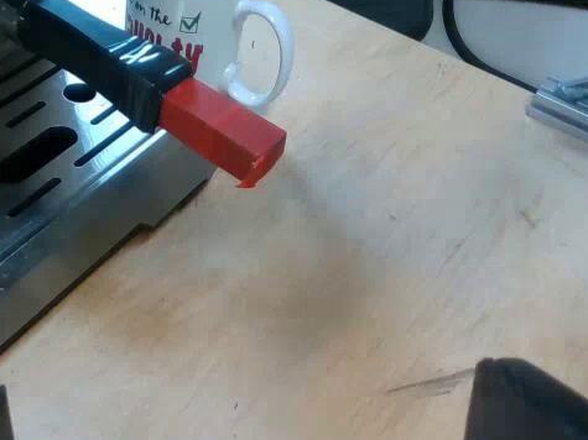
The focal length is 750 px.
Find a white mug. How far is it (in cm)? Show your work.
Location: (190, 4)
Edge pixels: (126, 24), (287, 24)
Size in the image = 287 - 126 = 161 px
Physical size ~ 10.6 cm
Distance from the camera = focal length * physical size / size in the image = 750 * 10.6 / 161 = 49.4 cm
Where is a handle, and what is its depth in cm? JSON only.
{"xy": [126, 68], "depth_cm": 28.5}
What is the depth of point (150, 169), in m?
0.410
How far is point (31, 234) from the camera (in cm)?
36.2
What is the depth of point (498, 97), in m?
0.603
